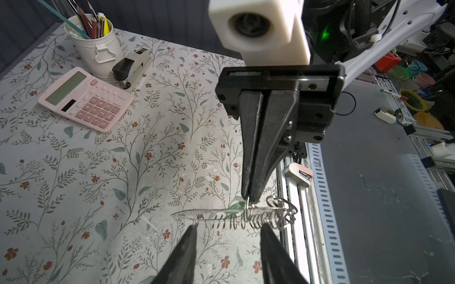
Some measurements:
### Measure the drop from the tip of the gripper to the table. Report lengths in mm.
The drop is 260 mm.

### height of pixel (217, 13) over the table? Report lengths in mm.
Its height is 325 mm.

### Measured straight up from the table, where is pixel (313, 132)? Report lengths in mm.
Its height is 256 mm.

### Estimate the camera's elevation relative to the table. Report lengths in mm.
The camera is at 365 mm.

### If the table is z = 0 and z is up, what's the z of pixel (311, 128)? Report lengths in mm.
It's 257 mm up.

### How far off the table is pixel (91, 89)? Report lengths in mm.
Its height is 24 mm.

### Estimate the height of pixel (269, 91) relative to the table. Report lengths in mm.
Its height is 280 mm.

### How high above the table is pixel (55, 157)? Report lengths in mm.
It's 0 mm up.

